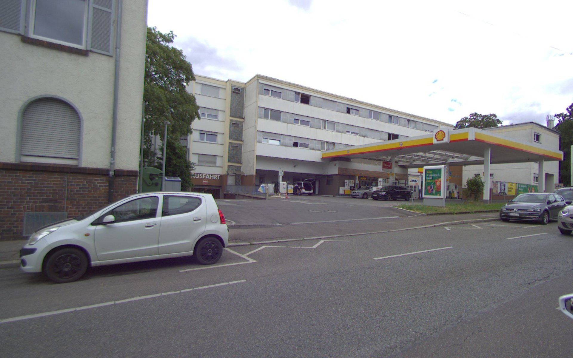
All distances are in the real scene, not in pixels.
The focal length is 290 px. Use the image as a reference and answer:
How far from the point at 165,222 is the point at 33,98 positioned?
571cm

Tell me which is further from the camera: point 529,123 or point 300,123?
point 529,123

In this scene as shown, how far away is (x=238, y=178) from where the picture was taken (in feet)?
119

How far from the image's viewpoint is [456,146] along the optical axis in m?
28.0

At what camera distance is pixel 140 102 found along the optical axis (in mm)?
9419

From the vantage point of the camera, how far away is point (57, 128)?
26.3 feet

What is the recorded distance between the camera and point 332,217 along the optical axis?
43.6 ft

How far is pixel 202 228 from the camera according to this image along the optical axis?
5896 millimetres

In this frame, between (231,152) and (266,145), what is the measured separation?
4.68 m

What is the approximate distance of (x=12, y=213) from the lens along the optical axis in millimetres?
7415

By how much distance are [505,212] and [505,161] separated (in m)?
33.5

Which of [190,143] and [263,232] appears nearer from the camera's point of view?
[263,232]

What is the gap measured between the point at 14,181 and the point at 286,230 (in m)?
7.47

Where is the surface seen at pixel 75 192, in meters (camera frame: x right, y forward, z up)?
(-5.86, 8.08, -0.31)

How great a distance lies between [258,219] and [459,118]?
2405 inches

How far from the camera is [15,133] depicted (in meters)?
7.49

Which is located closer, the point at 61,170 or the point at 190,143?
the point at 61,170

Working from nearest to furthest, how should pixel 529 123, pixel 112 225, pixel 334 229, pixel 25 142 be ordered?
pixel 112 225 → pixel 25 142 → pixel 334 229 → pixel 529 123

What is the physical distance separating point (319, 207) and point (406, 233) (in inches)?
253

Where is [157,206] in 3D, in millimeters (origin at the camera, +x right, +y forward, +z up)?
(-2506, 5595, -469)

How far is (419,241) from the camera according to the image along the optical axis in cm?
822

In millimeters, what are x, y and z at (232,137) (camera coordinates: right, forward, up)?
(-6867, 35537, 5008)

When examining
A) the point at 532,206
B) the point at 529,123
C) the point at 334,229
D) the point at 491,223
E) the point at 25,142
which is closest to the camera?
the point at 25,142
